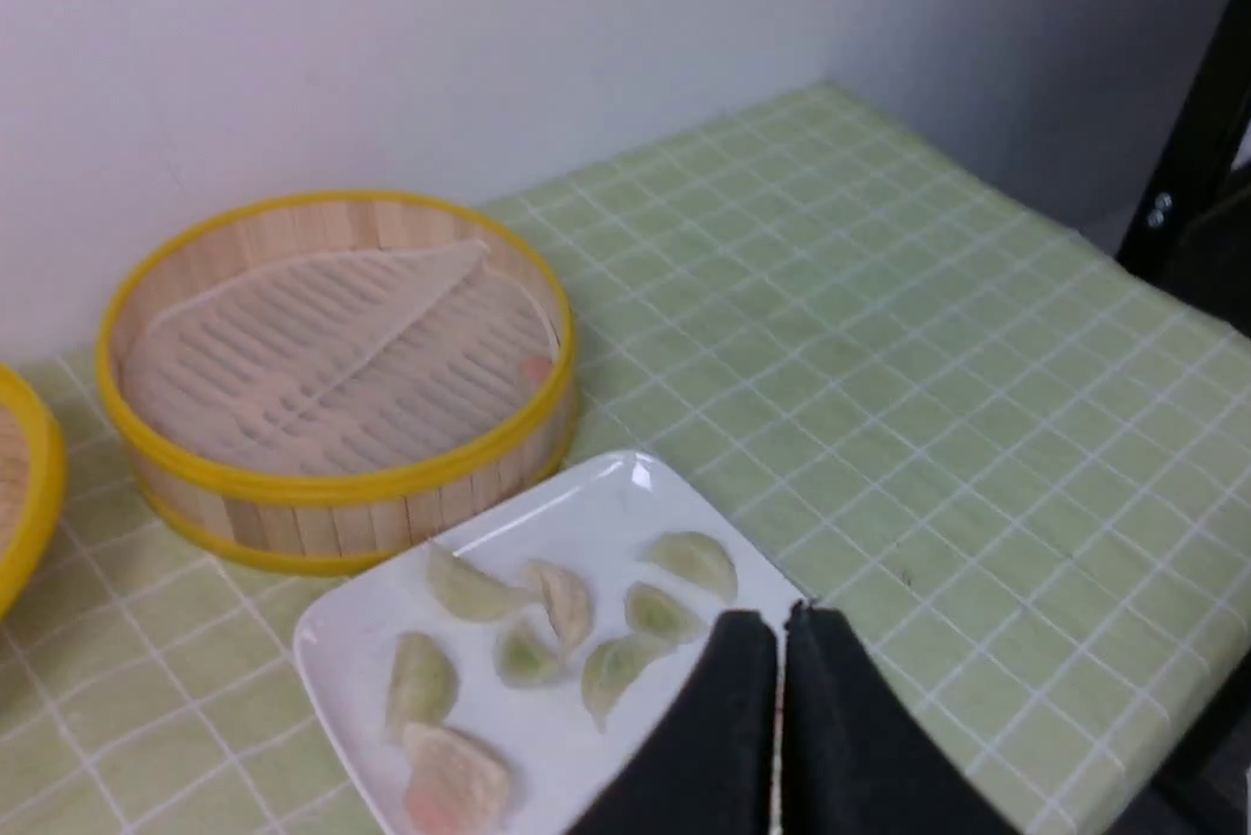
Is the basket @ (336, 346) too big across to fit between gripper fingers set to 130 millimeters?
A. No
B. Yes
B
left or right: which way does the plate @ (584, 522) go to reach the basket @ (336, 346)?
A. right
B. left
B
To place the plate @ (584, 522) at the basket @ (336, 346), would a person move it down or up in the picture?
A. down
B. up
B
